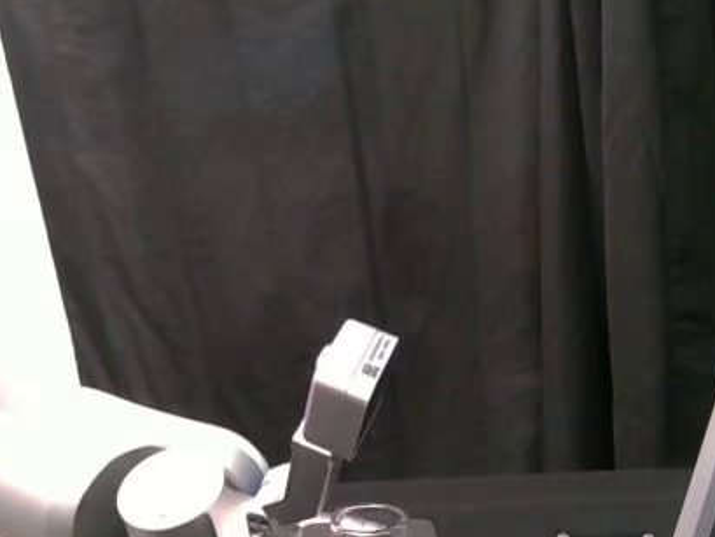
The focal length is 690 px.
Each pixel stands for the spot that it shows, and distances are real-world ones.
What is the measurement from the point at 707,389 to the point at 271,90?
2.655 ft

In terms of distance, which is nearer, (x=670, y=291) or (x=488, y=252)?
(x=670, y=291)

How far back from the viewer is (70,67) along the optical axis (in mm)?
1280

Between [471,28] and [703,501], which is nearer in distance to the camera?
[703,501]

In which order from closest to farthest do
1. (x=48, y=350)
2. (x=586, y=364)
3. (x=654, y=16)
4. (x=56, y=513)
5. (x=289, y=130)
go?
(x=56, y=513) → (x=654, y=16) → (x=586, y=364) → (x=289, y=130) → (x=48, y=350)

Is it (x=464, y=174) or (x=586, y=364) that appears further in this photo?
(x=464, y=174)

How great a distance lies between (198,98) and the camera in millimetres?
1229

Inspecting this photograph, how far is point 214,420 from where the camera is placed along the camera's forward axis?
4.357ft

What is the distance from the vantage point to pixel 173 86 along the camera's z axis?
1236 mm

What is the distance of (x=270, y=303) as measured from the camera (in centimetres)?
126.0

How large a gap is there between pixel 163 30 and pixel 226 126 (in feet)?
0.66

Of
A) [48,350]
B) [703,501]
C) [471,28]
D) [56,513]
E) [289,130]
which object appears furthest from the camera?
[48,350]

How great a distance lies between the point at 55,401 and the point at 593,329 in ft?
2.37

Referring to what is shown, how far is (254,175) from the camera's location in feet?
4.03

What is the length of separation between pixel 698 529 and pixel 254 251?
0.93 m

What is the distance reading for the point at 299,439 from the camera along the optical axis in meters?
0.28

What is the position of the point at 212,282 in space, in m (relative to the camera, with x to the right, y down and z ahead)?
(-0.272, 0.027, 1.280)

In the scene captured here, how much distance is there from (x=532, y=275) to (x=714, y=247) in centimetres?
30.5

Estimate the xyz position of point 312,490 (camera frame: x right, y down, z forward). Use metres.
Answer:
(-0.020, 0.099, 0.301)

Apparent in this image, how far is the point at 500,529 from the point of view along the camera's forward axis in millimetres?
598

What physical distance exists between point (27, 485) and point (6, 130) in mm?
1764

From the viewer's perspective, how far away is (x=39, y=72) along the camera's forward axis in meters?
1.29

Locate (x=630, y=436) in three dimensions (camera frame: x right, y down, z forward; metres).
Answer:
(0.320, 0.198, 0.813)
